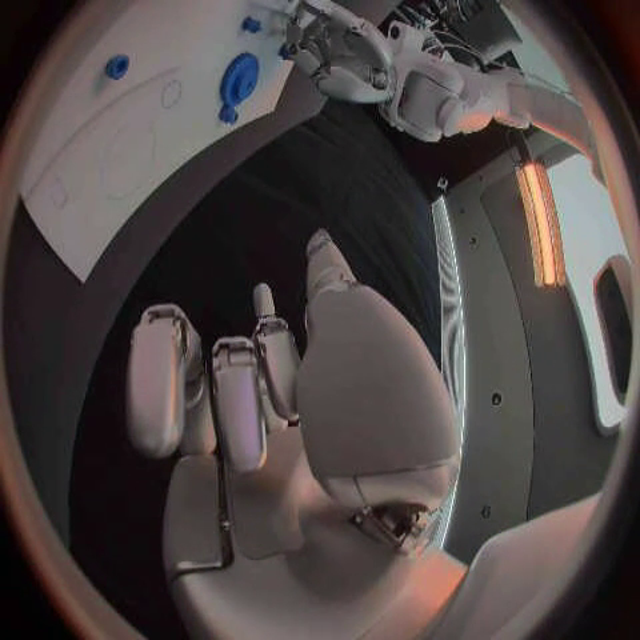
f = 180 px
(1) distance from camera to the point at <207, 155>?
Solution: 7.7 inches
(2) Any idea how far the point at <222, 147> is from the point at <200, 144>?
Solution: 2.5 inches
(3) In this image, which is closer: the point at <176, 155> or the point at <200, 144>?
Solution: the point at <176, 155>
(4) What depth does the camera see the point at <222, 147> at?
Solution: 8.5 inches
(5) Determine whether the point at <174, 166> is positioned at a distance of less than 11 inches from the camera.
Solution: yes
